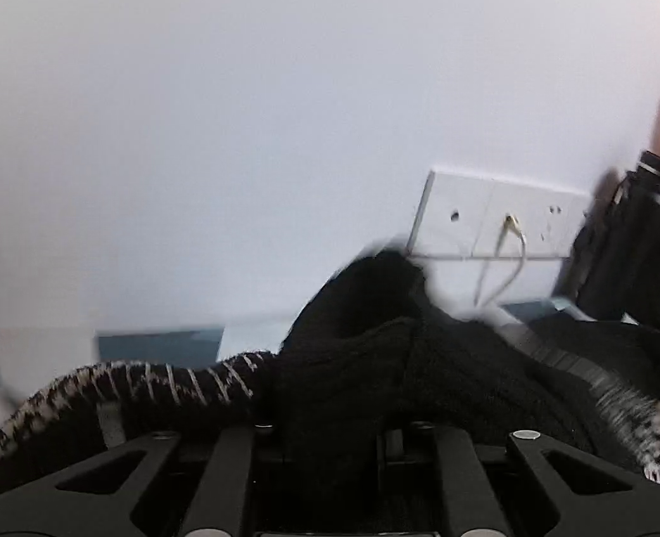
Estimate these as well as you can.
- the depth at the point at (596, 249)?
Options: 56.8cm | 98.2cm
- 56.8cm
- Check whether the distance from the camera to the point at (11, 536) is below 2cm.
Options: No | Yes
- No
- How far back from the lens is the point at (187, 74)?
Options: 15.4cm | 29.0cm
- 29.0cm
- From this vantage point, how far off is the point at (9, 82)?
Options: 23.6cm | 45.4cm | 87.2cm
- 23.6cm
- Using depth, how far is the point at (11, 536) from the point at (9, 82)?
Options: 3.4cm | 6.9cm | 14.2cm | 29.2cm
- 29.2cm
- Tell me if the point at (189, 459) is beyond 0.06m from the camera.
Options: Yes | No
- Yes
